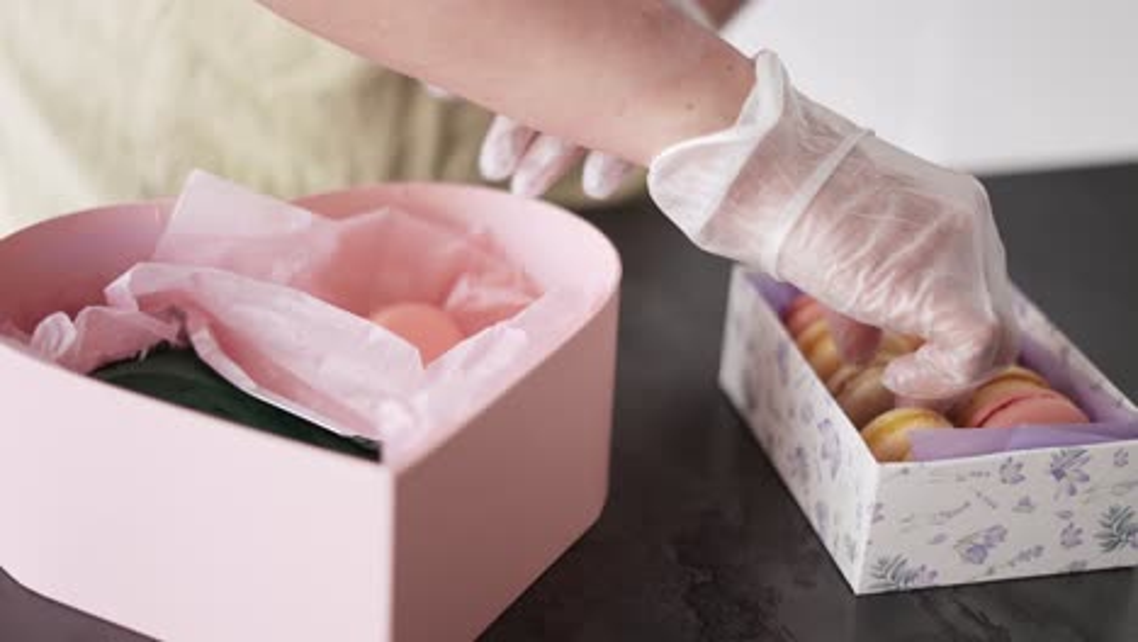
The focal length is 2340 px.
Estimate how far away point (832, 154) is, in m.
0.937
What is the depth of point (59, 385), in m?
0.855
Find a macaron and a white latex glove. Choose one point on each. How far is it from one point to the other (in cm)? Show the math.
Macaron: at (1020, 407), depth ~ 98.5 cm
White latex glove: at (849, 232), depth ~ 93.4 cm
Gap across the image ~ 10.6 cm
Depth gap = 98.5 - 93.4 = 5.1 cm
Total distance = sqrt(gap across the image**2 + depth gap**2) = sqrt(10.6**2 + 5.1**2) = 11.8 cm
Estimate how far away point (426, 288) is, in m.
1.047
